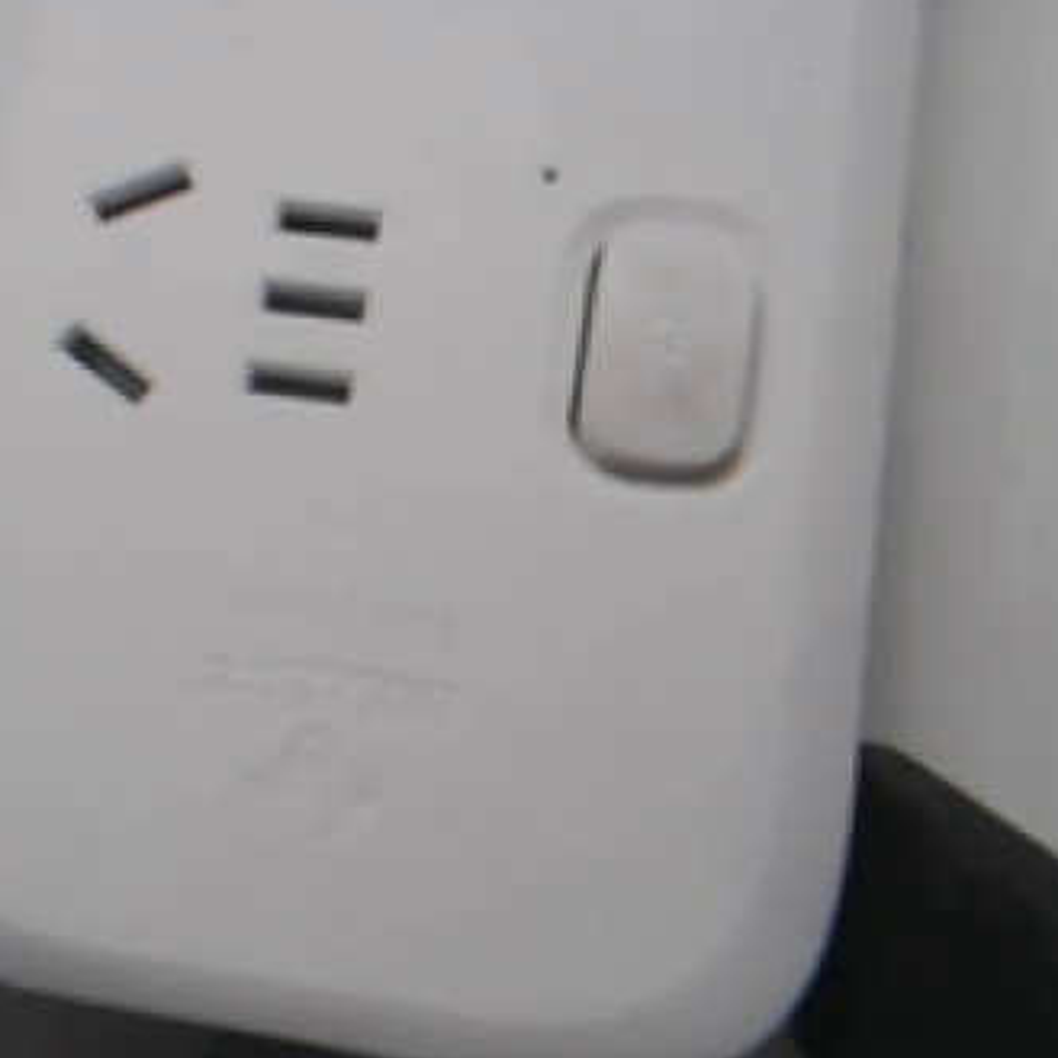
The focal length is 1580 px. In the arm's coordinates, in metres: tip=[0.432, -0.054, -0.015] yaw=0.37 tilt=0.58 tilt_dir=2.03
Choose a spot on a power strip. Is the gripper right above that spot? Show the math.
Power strip: at (361, 606)
Going straight down, the gripper lands at: (347, 926)
Error right in the image ≈ 0.002 m
Error up in the image ≈ 0.021 m
Image right, in the arm's axes = (cos(yaw), sin(yaw)) = (cos(0.37), sin(0.37)) = (0.932, 0.362)
Image up, in the arm's axes = (-sin(yaw), cos(yaw)) = (-0.362, 0.932)
Move = error right × image right + error up × image up = 0.002 × (0.932, 0.362) + 0.021 × (-0.362, 0.932) = (-0.006, 0.020) m
Goal = tip + move = (0.432, -0.054) + (-0.006, 0.020) = (0.426, -0.034) m
Length of the move = √((-0.006)² + 0.020²) = 0.021 m
Lined up (within 0.02 m)? 0.021 ≥ 0.02, so no
